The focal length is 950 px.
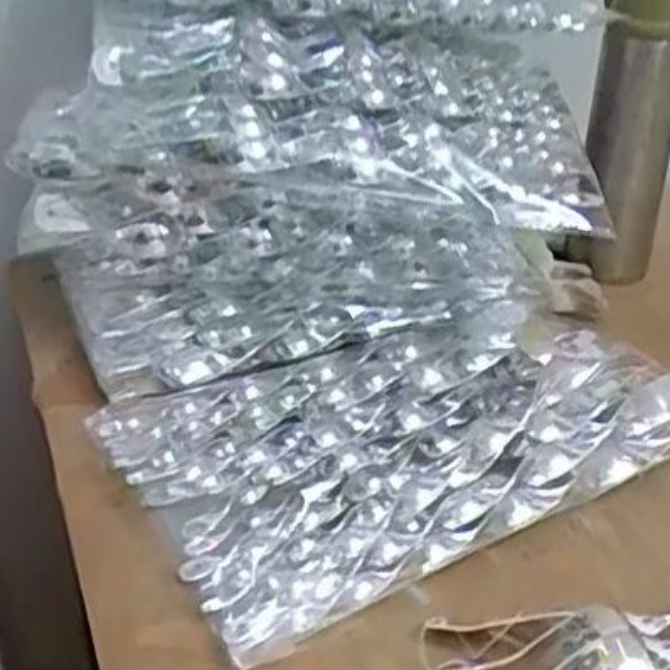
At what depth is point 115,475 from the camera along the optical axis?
51.6 centimetres

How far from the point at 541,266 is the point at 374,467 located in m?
0.287

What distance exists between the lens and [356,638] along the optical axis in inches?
16.13

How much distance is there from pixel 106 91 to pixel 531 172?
9.81 inches

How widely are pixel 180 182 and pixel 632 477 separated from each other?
314mm

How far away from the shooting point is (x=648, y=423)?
524 millimetres

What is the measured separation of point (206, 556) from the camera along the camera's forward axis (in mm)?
454

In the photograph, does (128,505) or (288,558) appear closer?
(288,558)

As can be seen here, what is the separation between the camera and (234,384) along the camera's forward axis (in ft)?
1.907

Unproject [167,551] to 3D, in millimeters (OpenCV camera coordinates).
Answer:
(-82, 106, 466)

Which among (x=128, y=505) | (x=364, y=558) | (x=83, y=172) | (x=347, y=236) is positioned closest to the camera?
(x=364, y=558)

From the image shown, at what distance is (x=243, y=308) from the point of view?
2.013 ft

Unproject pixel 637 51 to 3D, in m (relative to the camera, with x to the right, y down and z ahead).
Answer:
(0.219, -0.205, 0.685)

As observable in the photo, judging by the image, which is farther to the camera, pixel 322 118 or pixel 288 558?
pixel 322 118

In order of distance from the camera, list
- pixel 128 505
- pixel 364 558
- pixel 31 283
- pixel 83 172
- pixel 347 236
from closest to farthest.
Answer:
pixel 364 558 → pixel 128 505 → pixel 83 172 → pixel 347 236 → pixel 31 283

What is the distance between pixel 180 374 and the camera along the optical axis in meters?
0.582

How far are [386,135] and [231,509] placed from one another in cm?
24.2

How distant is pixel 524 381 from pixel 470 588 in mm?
141

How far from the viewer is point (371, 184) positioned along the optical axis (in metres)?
0.539

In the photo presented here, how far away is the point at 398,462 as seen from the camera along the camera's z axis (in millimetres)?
492

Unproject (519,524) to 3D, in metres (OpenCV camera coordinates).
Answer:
(0.093, 0.095, 0.473)

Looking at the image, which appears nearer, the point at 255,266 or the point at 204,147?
the point at 204,147

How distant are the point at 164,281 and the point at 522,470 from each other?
10.82 inches
